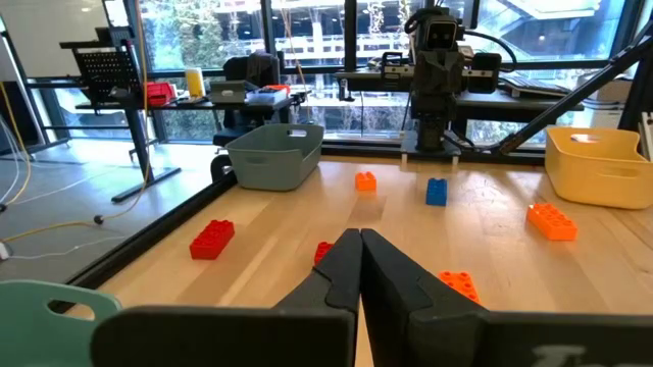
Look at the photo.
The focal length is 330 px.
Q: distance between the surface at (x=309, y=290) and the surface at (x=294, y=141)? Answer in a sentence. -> distance from the surface at (x=309, y=290) to the surface at (x=294, y=141) is roughly 0.713 m
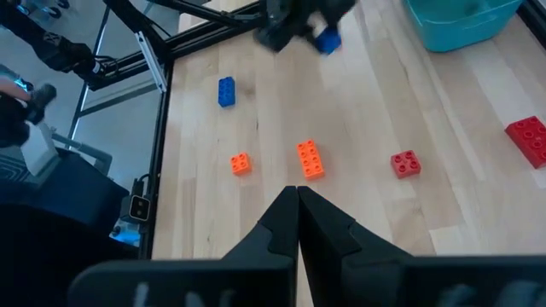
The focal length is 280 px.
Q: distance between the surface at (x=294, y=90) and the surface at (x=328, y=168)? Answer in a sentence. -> distance from the surface at (x=294, y=90) to the surface at (x=328, y=168) is roughly 0.187 m
